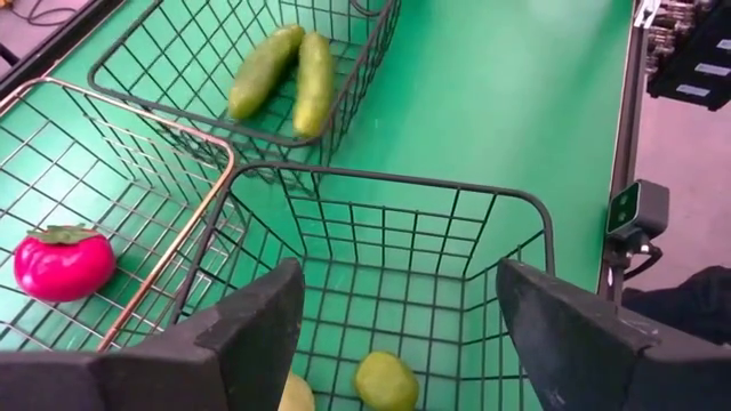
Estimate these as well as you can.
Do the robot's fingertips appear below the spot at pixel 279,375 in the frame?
No.

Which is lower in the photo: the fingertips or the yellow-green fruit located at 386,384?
The yellow-green fruit located at 386,384.

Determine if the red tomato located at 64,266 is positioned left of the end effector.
Yes.

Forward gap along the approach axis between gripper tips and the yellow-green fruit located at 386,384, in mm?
125 mm.

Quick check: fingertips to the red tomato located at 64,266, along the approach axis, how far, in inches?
6.8 in.

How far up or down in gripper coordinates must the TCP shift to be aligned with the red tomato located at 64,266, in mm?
94 mm down.

